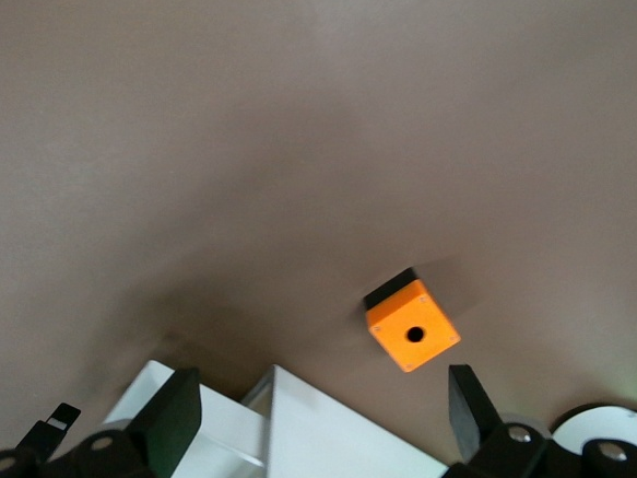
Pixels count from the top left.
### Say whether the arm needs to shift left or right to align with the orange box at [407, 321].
right

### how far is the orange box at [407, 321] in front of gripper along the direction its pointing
~28.4 cm

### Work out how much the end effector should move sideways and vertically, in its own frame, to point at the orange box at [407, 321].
right by 7.3 cm, down by 8.4 cm

